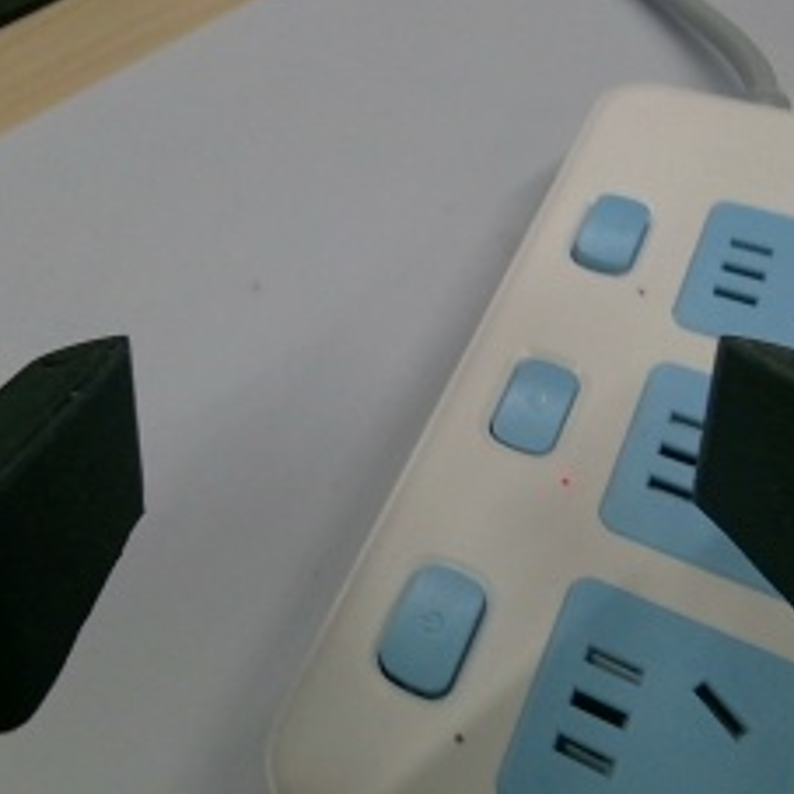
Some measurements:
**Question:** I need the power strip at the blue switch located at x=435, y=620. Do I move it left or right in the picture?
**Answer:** Left

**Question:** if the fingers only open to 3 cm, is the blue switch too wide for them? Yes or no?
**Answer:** No

